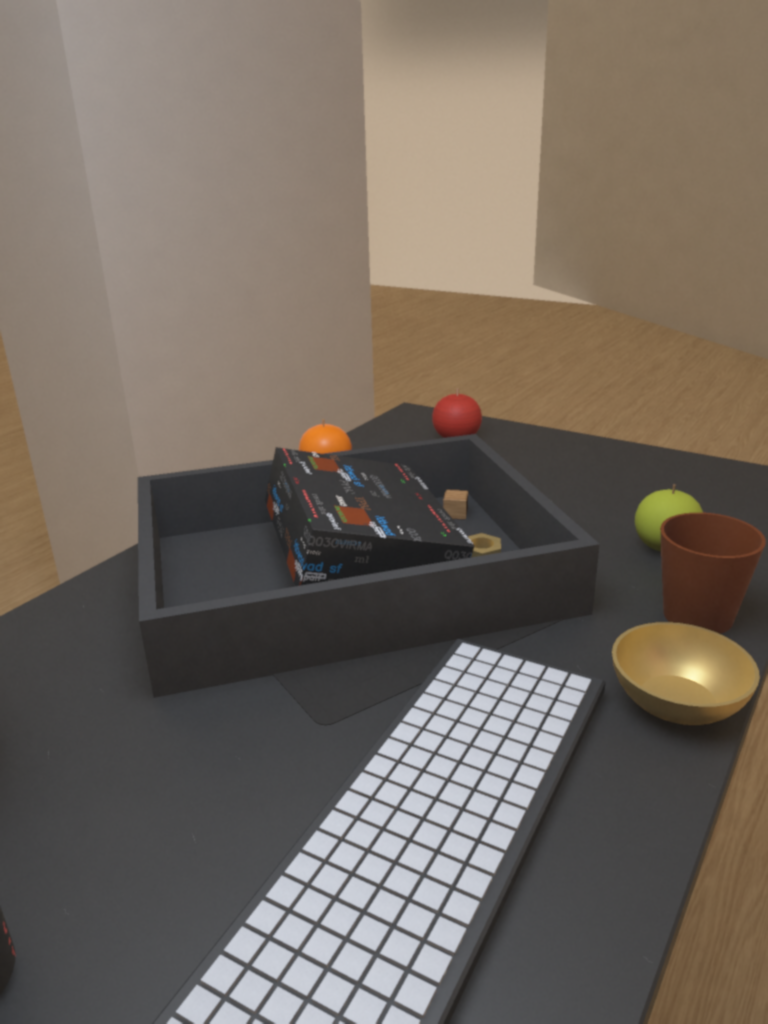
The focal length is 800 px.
In this image, the depth of the spot at (x=30, y=606) is roughly 79 centimetres.
In this image, the depth of the box at (x=356, y=517) is roughly 74 centimetres.
In this image, the depth of the cube at (x=456, y=504) is roughly 92 centimetres.
In this image, the depth of the bowl at (x=684, y=672) is roughly 66 centimetres.
